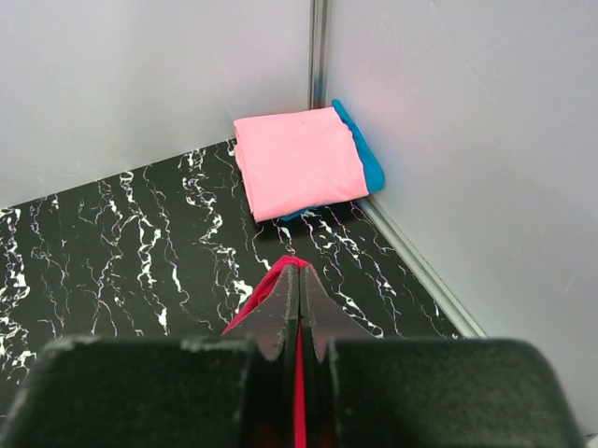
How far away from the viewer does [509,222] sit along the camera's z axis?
0.462 metres

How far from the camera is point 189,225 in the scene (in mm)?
653

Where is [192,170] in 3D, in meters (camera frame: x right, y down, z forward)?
(-0.221, -0.117, 0.737)

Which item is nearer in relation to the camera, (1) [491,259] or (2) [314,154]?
(1) [491,259]

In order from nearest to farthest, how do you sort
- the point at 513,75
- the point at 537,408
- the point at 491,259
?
the point at 537,408 → the point at 513,75 → the point at 491,259

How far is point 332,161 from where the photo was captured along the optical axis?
655 millimetres

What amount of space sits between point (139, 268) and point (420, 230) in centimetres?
48.1

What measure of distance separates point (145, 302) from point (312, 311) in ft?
1.759

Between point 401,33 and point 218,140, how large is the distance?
1.416 feet

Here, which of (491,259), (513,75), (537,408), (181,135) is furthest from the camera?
(181,135)

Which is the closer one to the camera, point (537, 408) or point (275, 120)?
point (537, 408)

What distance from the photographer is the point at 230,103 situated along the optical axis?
73.5cm

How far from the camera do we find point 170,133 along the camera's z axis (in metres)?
0.722

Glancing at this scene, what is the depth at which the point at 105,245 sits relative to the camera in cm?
62.5

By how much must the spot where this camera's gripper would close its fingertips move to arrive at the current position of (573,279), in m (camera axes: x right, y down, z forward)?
(0.308, 0.039, 0.260)

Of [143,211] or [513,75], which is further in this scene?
[143,211]

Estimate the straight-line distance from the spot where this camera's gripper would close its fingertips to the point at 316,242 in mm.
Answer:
486

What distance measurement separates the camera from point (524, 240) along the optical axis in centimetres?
45.1

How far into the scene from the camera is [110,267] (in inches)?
23.53

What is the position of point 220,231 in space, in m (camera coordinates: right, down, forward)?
(-0.146, 0.007, 0.645)

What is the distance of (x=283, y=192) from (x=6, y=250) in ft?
1.583

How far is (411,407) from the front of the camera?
3.1cm

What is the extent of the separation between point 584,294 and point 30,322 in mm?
735

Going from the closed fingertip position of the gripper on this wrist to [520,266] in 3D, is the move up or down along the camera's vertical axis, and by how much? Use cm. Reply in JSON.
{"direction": "down", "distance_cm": 3.0}

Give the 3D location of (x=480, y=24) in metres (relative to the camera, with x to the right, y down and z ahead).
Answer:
(0.196, -0.224, 0.399)

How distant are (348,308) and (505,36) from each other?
39.7cm

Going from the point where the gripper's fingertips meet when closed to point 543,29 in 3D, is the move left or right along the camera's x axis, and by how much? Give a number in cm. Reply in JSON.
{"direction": "right", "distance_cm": 23.0}
